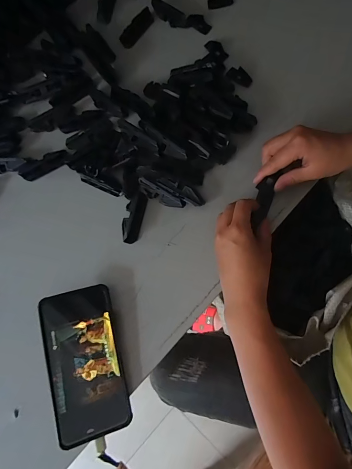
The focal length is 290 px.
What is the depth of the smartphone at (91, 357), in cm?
34.7
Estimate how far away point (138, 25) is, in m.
0.47
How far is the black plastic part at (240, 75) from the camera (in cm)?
43.9
